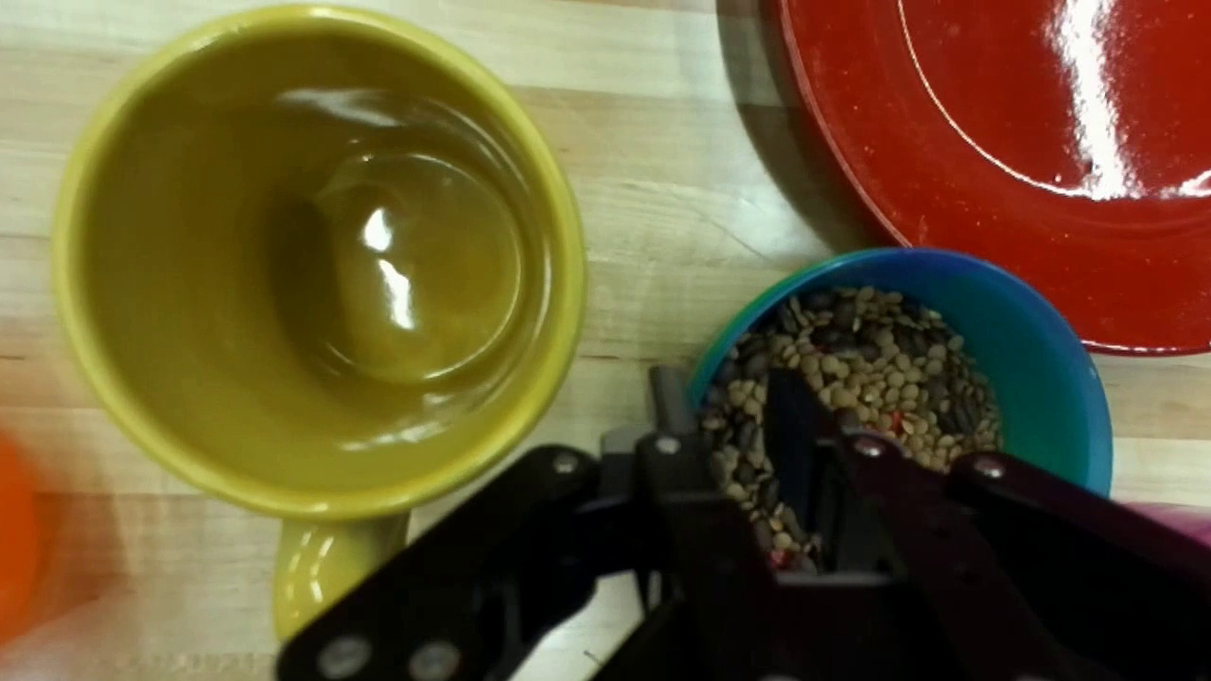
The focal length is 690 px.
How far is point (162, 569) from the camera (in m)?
0.218
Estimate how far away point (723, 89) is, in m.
0.222
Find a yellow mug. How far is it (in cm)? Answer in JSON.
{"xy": [322, 285], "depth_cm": 20.7}
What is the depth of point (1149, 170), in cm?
23.7
